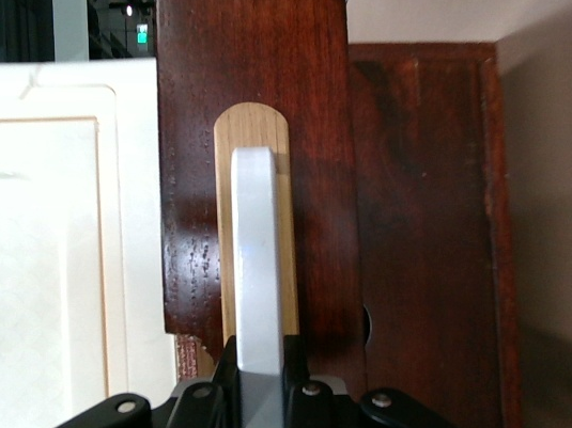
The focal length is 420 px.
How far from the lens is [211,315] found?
0.528 feet

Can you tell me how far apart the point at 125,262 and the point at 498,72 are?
9.87 inches

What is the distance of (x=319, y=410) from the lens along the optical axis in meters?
0.106

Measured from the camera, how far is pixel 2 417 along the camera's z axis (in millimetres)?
248

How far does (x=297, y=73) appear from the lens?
0.163 m

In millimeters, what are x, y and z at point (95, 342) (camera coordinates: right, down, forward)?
(-112, 76, 247)

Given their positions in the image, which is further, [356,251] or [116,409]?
[356,251]

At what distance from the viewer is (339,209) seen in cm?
16.3

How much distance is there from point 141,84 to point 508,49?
0.216 metres

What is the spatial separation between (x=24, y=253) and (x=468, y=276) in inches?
10.38

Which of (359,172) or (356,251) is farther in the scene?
(359,172)

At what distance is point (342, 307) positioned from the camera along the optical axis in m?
0.163

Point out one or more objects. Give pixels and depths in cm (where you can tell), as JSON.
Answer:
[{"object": "pale wood strip", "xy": [287, 253]}, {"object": "white loop handle", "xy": [257, 262], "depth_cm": 13.5}]

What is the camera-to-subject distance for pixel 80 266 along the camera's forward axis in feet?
0.806

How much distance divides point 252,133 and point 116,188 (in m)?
0.125

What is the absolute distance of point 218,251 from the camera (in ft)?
0.521

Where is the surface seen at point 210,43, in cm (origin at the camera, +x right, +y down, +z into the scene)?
(-3.0, -6.8, 16.3)
